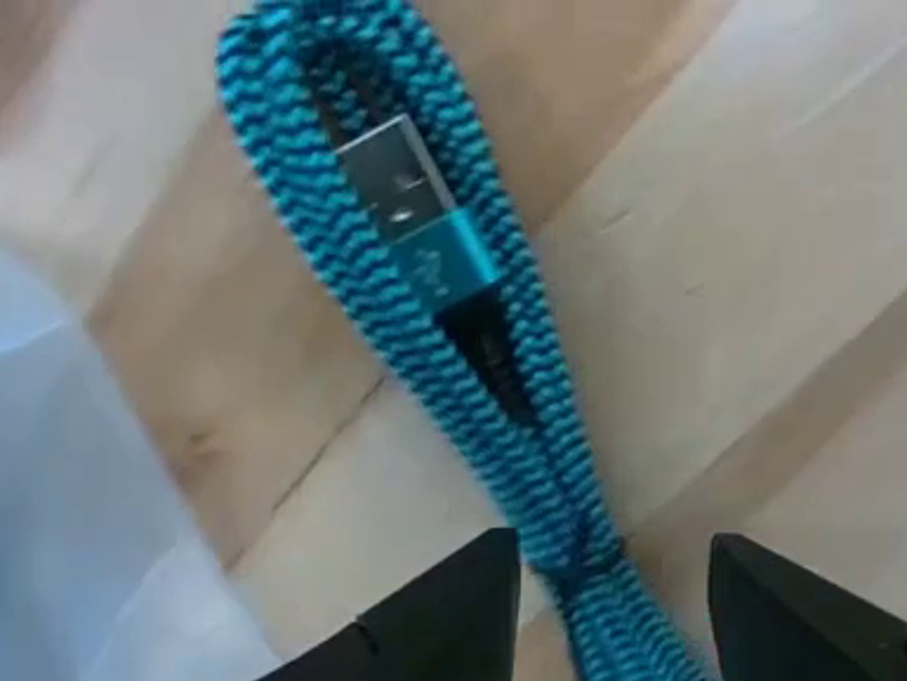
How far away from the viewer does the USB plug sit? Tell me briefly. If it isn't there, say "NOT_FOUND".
Around 9 centimeters.
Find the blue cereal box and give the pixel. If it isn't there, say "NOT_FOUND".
NOT_FOUND
